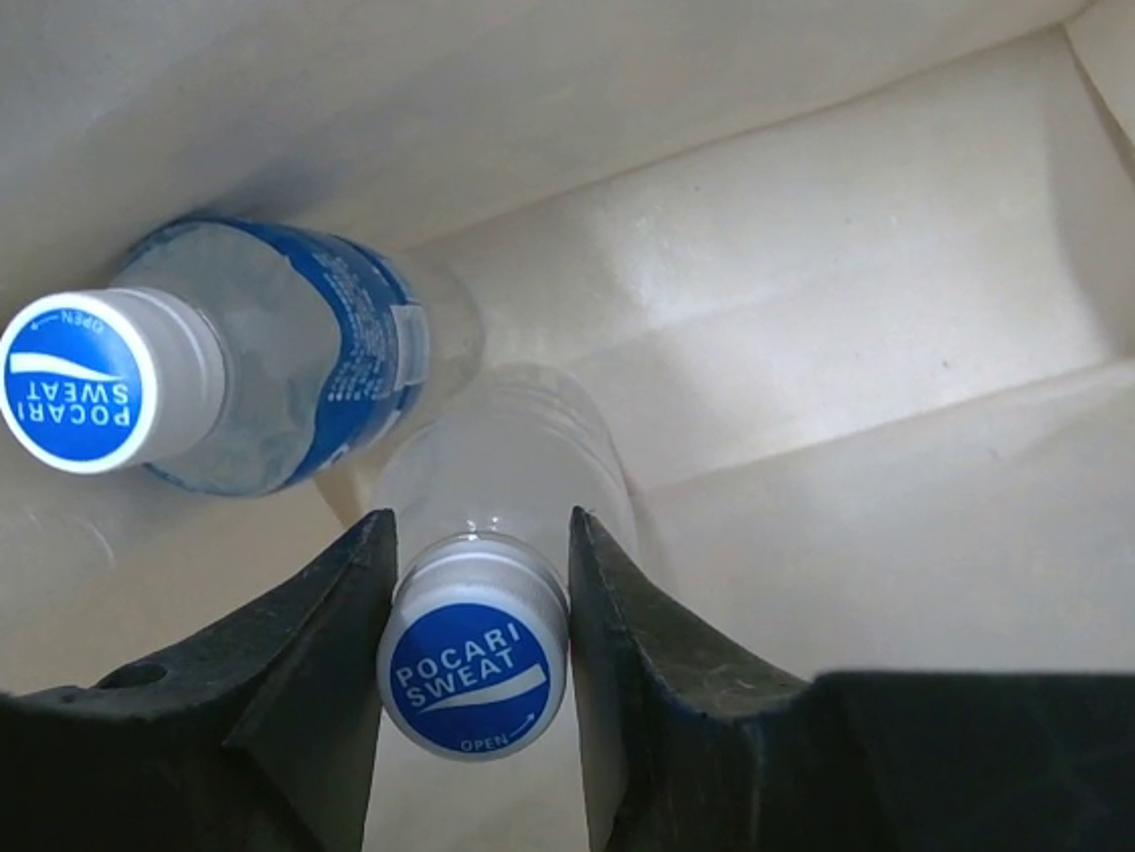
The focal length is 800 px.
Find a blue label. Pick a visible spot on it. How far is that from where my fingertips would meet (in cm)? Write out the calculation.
Where the fingertips would meet: pixel (480, 529), depth ≈ 14.9 cm
Blue label: pixel (468, 666), depth ≈ 11.9 cm
Ahead = object depth - fingertip depth = 11.9 - 14.9 = -3.0 cm
Right of the fingertips ≈ -0.1 cm
Down from the fingertips ≈ 1.7 cm
Distance = √(ahead² + right² + down²) = √((-3.0)² + (-0.1)² + 1.7²) = 3.4 cm
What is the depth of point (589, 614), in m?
0.10
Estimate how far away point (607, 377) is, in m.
0.32
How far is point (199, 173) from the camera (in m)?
0.15
